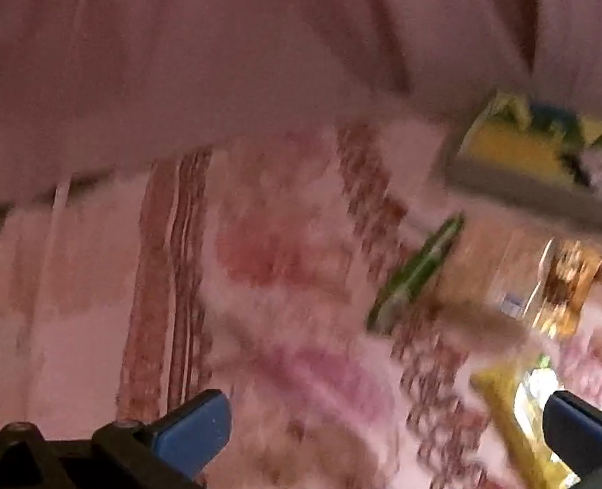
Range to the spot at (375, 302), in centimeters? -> 33.9
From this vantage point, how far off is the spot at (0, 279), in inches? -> 12.8
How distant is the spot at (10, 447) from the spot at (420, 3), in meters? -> 0.609
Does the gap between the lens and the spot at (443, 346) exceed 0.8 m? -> no
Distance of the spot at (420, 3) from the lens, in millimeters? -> 545
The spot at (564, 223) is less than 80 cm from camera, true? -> yes
